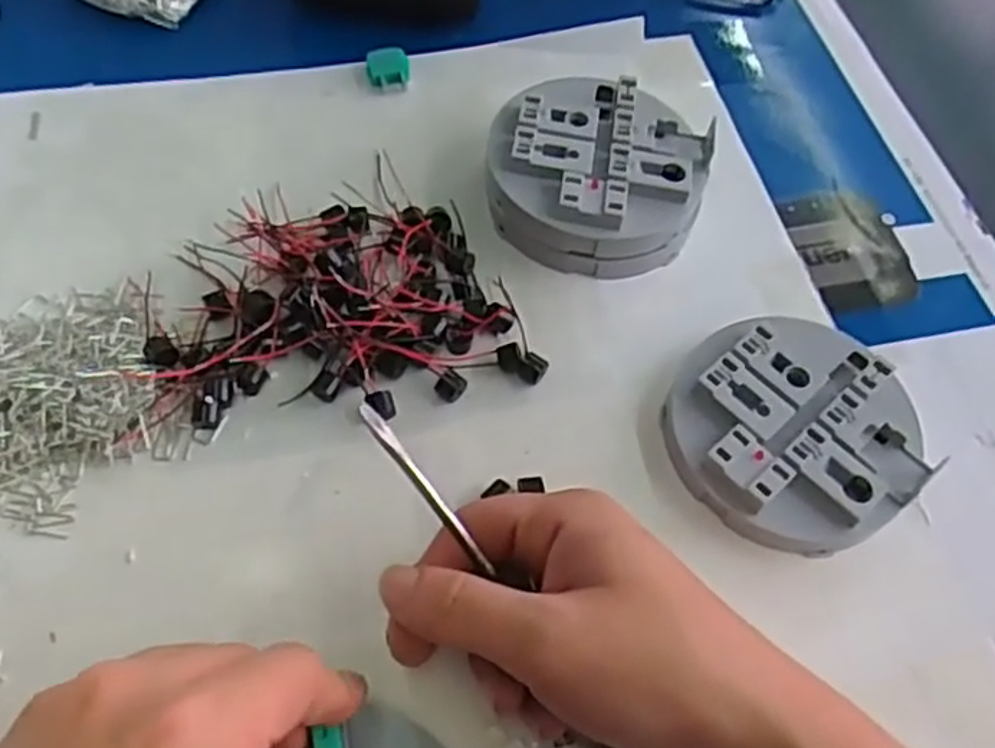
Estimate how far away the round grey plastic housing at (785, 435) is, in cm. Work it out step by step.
Opposite edges: (706, 338), (890, 521)
Actual size ≈ 10.8 cm
Apparent size = sqrt((890 - 706)^2 + (521 - 338)^2) = 260 px
Focal length ≈ 890 px
Depth = focal length * actual size / apparent size = 890 * 10.8 / 260 = 37.0 cm
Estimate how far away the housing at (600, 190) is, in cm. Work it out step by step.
Opposite edges: (486, 173), (710, 173)
Actual size ≈ 10.8 cm
Apparent size = 710 - 486 = 224 px
Depth = focal length * actual size / apparent size = 890 * 10.8 / 224 = 42.9 cm
